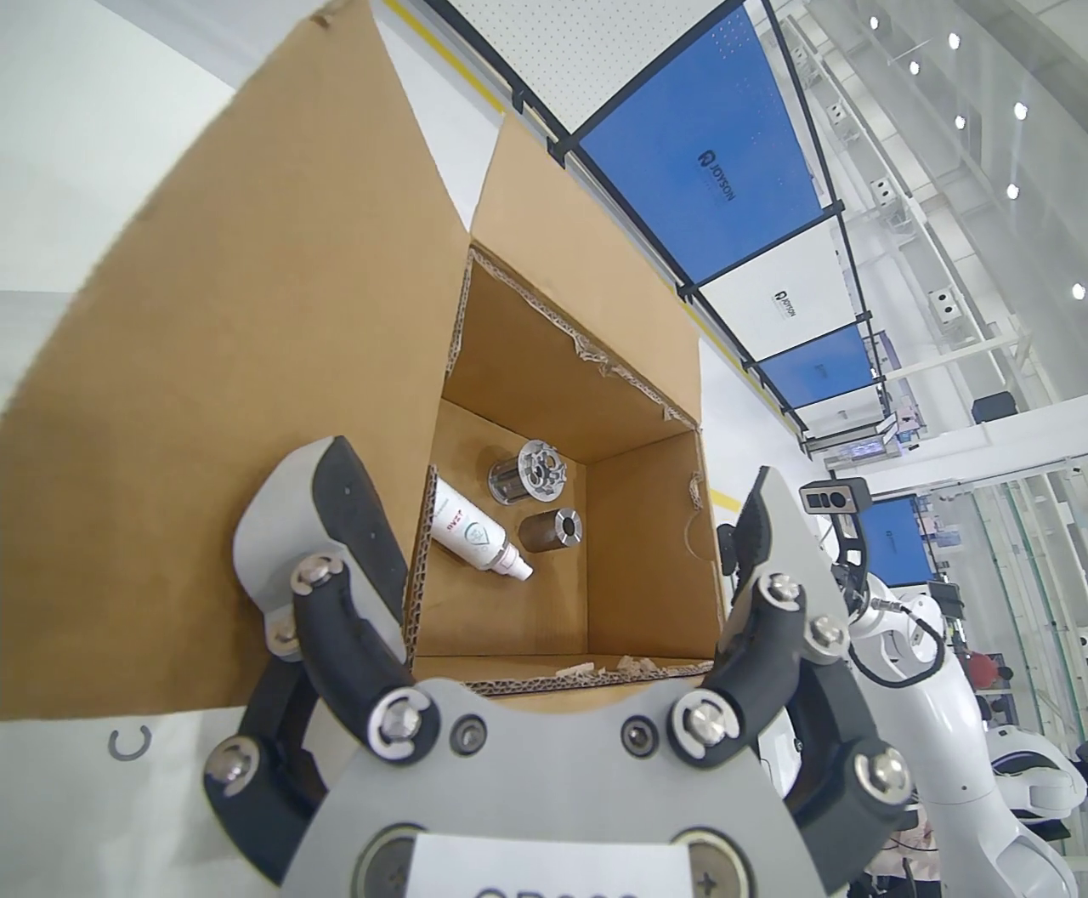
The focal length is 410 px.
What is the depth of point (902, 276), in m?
4.926
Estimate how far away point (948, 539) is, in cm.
510.2
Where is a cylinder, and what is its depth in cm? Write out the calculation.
Pixel: (549, 531)
Opposite edges: (520, 537), (581, 524)
Apparent size = √((581 − 520)² + (537 − 524)²) = 62 px
Real size ≈ 6.1 cm
Distance from the camera = focal length × real size / apparent size = 410 × 6.1 / 62 = 40.3 cm
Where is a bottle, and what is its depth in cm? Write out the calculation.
Pixel: (462, 528)
Opposite edges: (460, 556), (490, 518)
Apparent size = √((490 − 460)² + (556 − 518)²) = 48 px
Real size ≈ 3.8 cm
Distance from the camera = focal length × real size / apparent size = 410 × 3.8 / 48 = 32.5 cm
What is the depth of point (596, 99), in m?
1.940
